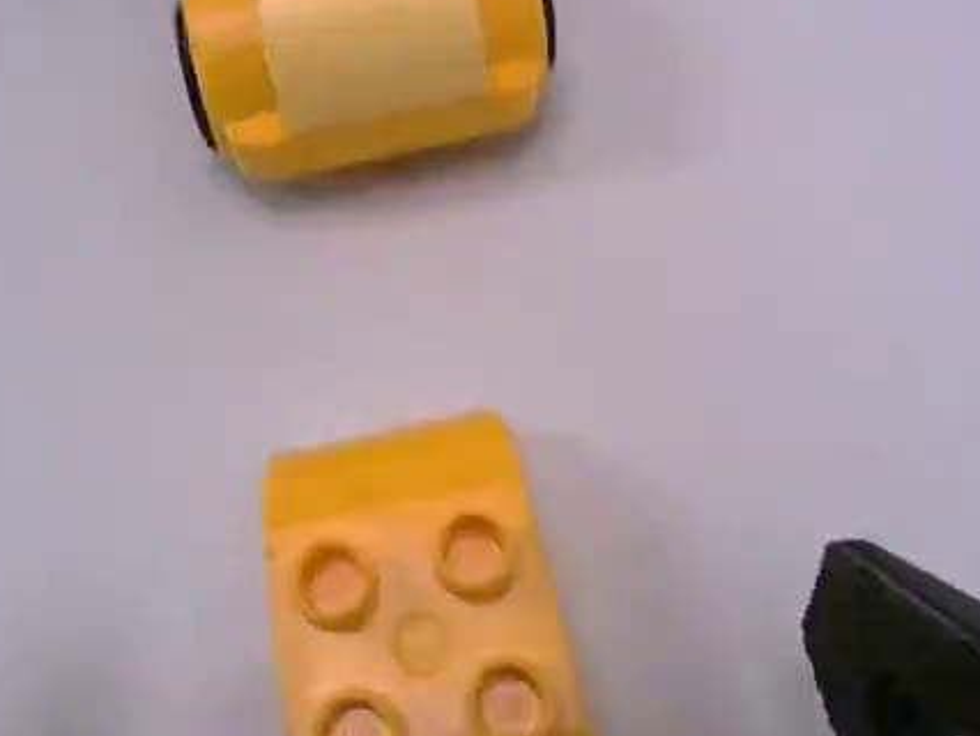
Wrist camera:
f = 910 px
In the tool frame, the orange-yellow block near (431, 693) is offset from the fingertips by 0.2 inches right, 0.3 inches down and 0.2 inches back.
